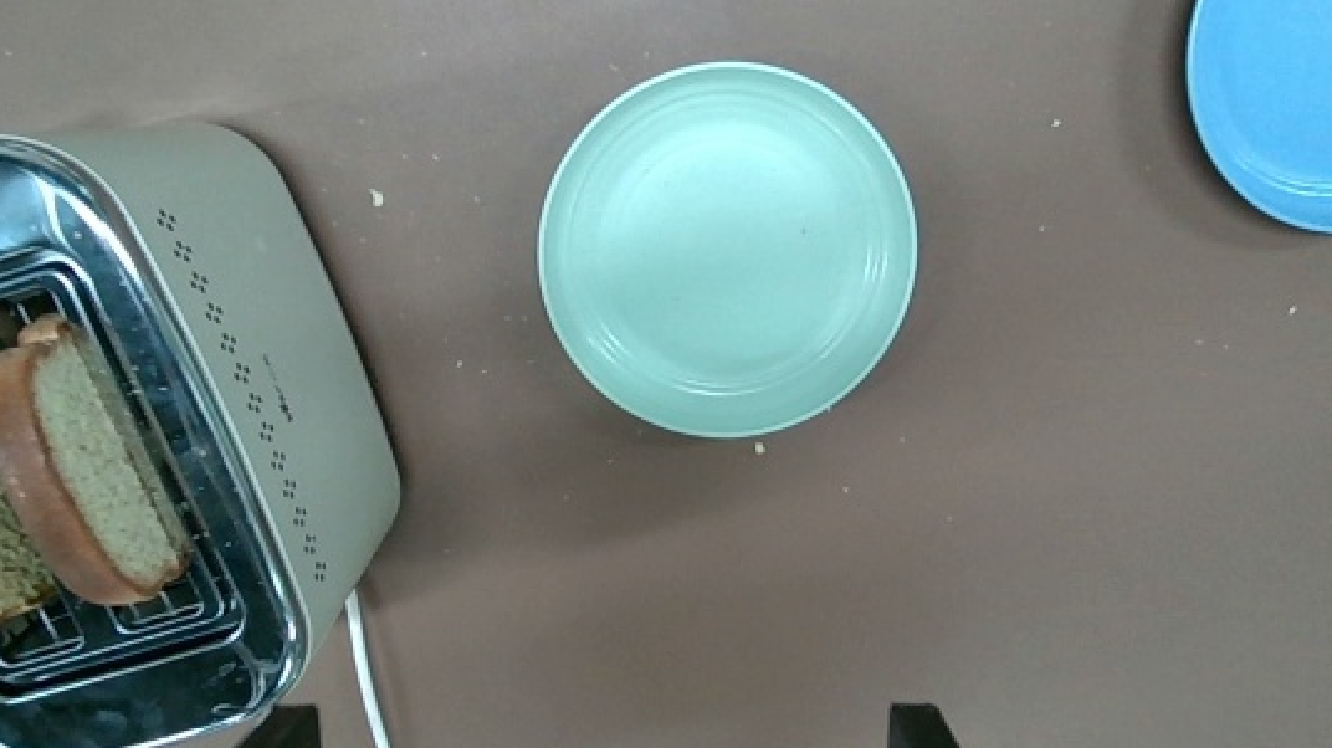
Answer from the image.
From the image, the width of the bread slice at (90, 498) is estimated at 1.9 in.
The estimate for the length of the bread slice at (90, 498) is 3.9 in.
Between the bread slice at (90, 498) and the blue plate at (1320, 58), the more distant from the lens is the blue plate.
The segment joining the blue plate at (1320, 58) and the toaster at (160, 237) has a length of 22.1 in.
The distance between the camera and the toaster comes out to 14.4 in.
